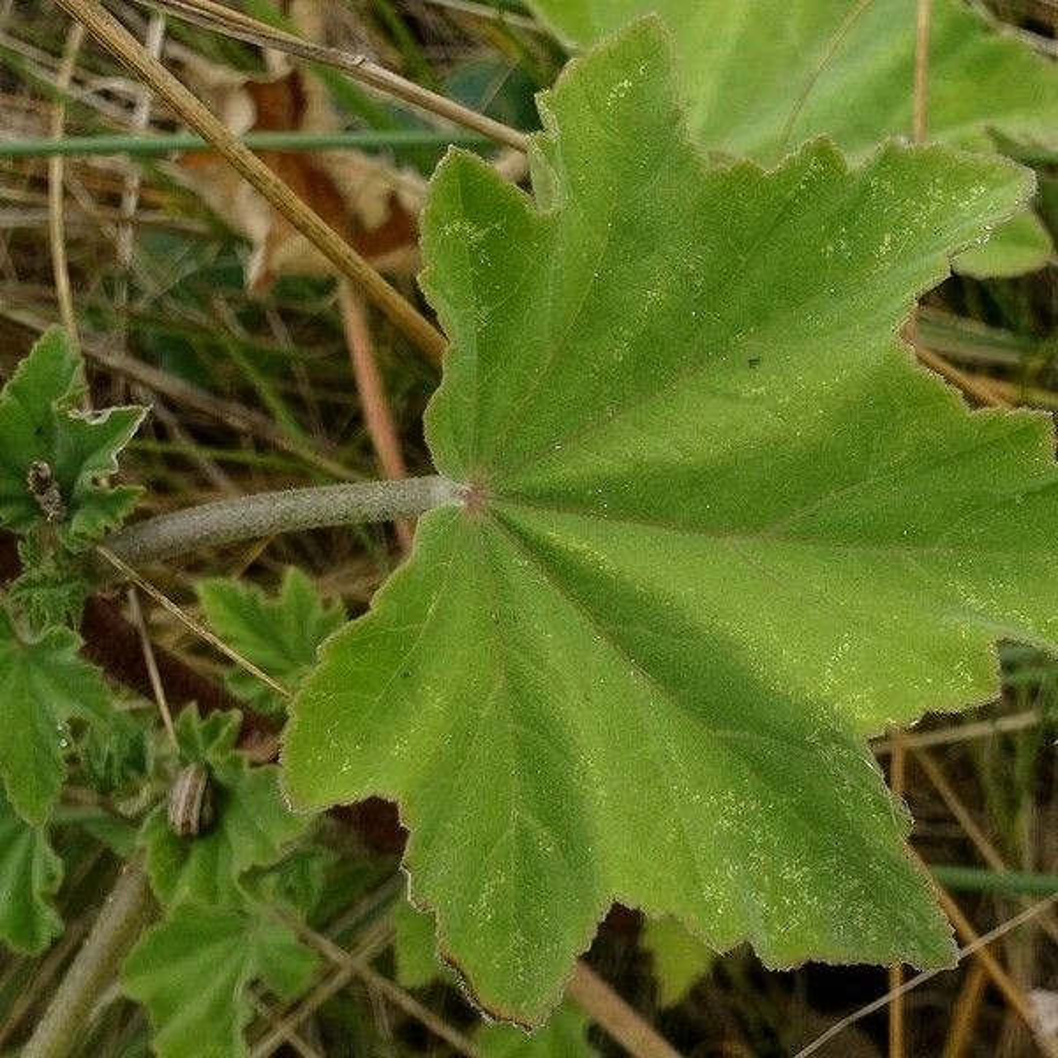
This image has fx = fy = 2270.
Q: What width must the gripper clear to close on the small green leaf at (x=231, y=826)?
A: 2.4 centimetres
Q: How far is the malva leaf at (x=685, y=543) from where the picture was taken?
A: 25.4 centimetres
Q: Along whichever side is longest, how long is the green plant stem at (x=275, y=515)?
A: 4.0 centimetres
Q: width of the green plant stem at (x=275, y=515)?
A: 0.4 centimetres
